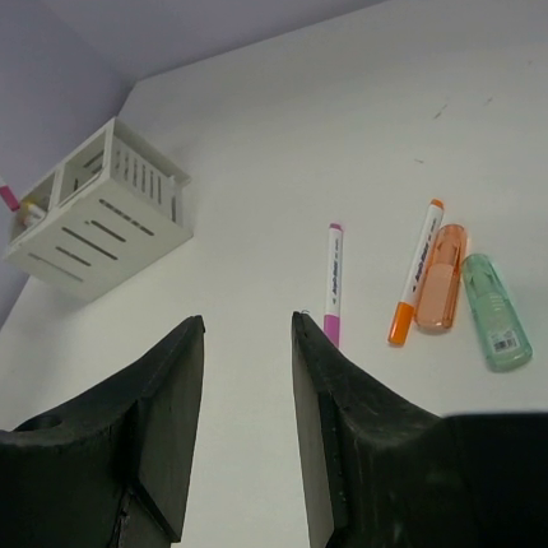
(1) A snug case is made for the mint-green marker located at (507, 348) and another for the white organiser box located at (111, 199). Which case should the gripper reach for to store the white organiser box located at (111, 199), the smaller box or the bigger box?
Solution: the bigger box
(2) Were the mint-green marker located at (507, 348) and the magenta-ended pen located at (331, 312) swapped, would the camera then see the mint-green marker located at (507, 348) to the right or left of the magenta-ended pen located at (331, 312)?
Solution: left
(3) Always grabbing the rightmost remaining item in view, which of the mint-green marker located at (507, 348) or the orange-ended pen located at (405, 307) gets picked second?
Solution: the orange-ended pen
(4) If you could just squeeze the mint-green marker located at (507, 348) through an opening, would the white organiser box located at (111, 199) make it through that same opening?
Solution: no
